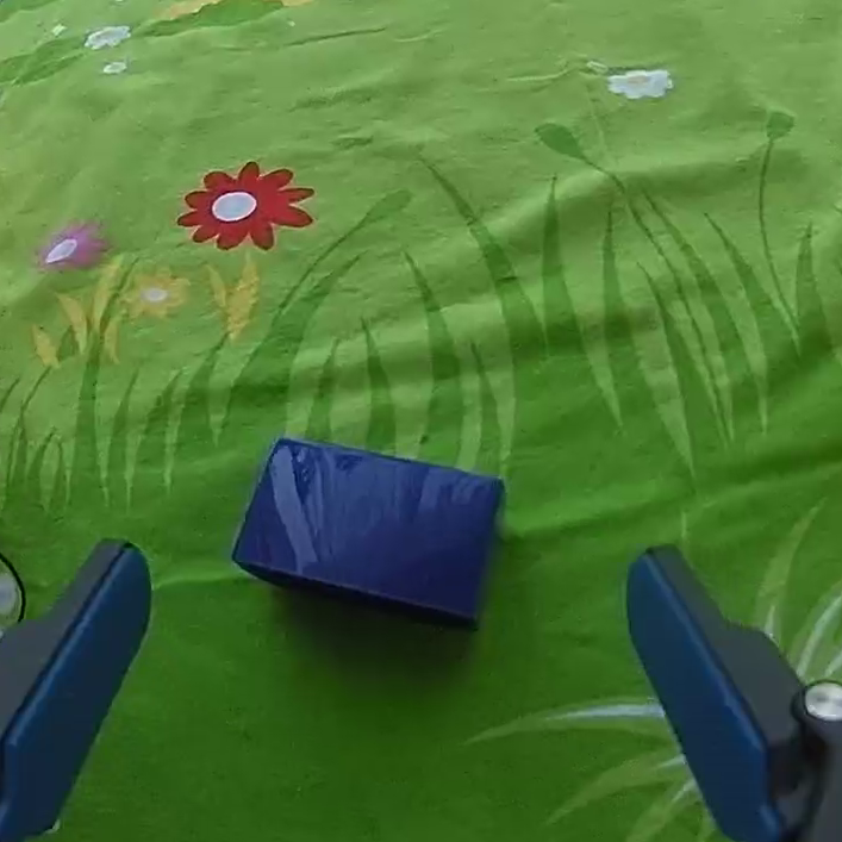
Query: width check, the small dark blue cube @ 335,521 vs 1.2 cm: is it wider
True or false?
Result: True.
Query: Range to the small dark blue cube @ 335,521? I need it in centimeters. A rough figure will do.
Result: Depth: 14 cm.
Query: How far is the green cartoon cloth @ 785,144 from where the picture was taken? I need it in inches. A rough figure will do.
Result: 8 in.
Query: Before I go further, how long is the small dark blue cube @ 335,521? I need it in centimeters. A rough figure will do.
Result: Best guess, 5 cm.
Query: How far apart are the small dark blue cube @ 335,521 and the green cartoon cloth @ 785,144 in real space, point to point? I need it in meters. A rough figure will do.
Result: 0.17 m or so.
